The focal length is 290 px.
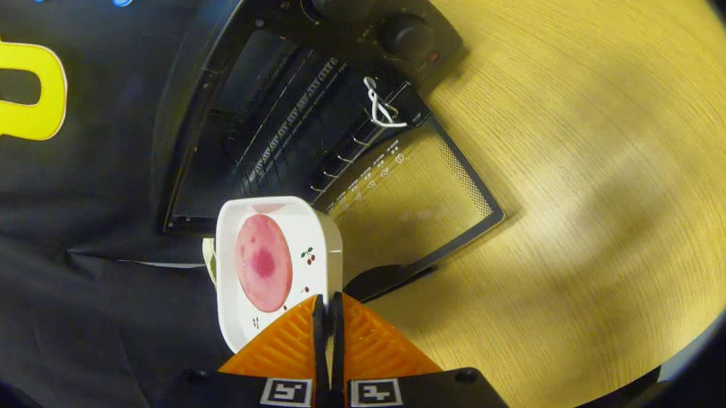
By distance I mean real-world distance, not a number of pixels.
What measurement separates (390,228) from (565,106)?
19.8cm

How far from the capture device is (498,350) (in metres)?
0.180

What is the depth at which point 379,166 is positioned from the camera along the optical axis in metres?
0.291

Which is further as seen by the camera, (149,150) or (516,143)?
(149,150)

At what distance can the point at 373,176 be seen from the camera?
0.295 meters

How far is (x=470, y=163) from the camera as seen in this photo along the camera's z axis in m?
0.220

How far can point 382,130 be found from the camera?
23.3cm

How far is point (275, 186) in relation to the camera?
1.058 feet

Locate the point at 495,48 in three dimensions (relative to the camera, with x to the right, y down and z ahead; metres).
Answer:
(0.127, -0.159, 0.210)

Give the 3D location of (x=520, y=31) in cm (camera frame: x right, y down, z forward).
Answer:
(15.2, -17.5, 19.0)

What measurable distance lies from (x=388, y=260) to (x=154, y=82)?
22.84 inches

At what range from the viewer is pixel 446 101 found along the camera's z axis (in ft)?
0.808

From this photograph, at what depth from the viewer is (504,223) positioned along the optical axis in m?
0.202

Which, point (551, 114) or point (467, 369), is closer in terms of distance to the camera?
point (467, 369)

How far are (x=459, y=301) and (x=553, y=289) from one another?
79 millimetres

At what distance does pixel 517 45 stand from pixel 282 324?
0.293m

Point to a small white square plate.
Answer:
(275, 268)

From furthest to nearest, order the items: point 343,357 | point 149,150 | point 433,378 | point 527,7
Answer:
point 149,150, point 527,7, point 343,357, point 433,378

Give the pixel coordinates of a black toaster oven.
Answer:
(302, 83)

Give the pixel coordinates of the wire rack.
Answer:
(302,119)
